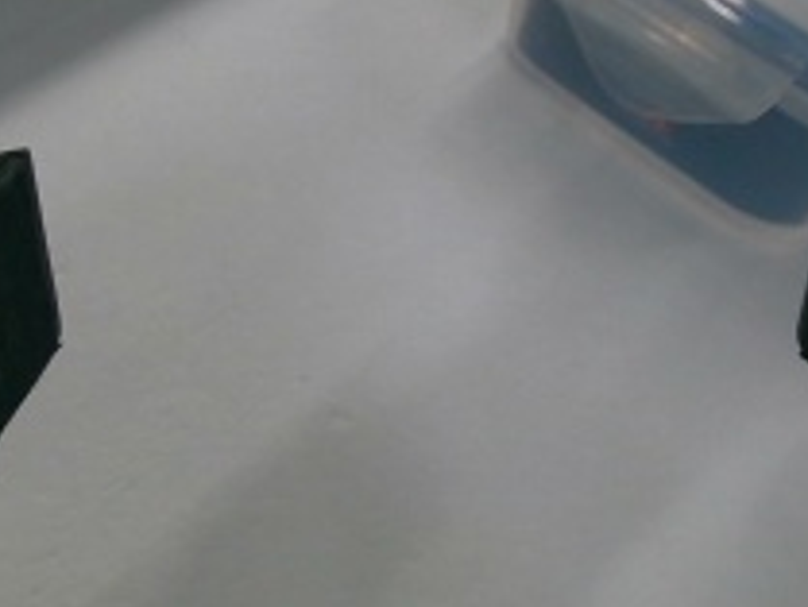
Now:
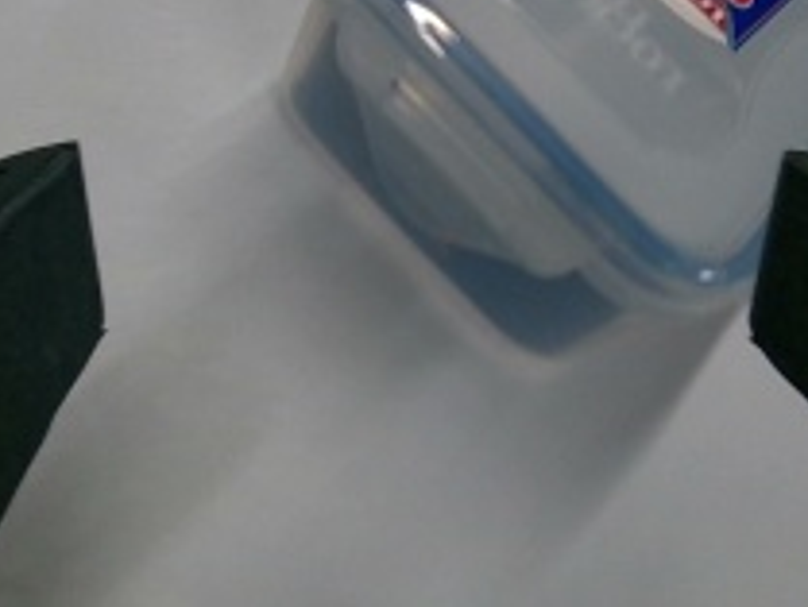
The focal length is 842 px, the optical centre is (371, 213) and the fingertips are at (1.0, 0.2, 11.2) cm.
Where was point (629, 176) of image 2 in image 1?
out of view
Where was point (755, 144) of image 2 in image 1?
out of view
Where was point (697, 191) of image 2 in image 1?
out of view
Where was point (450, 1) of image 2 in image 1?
out of view
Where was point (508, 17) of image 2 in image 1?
out of view
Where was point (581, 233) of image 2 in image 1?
[775, 69]
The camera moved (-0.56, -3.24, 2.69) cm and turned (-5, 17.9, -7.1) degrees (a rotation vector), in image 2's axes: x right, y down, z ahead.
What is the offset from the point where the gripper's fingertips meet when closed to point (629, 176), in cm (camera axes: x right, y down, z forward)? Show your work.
In image 1: out of view, so can't triangulate
Depth by eye ≈ 12.4 cm
Right of the camera = (x - centre x) × depth / focal length = (629 - 371) × 12.4 / 842 = 3.8 cm
Down from the camera = (y - centre y) × depth / focal length = (176 - 213) × 12.4 / 842 = -0.5 cm
Offset = (right, down, depth) - fingertips = (3.8, -0.5, 12.4) - (1.0, 0.2, 11.2) = (2.8, -0.7, 1.2) cm
Would closing now pinch that exact spot? maybe
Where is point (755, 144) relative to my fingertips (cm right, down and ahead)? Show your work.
In image 1: out of view, so can't triangulate
Depth by eye ≈ 13.6 cm
Right of the camera = (x - centre x) × depth / focal length = (755 - 371) × 13.6 / 842 = 6.2 cm
Down from the camera = (y - centre y) × depth / focal length = (144 - 213) × 13.6 / 842 = -1.1 cm
Offset = (right, down, depth) - fingertips = (6.2, -1.1, 13.6) - (1.0, 0.2, 11.2) = (5.2, -1.3, 2.4) cm
Would closing now pinch that exact spot? no
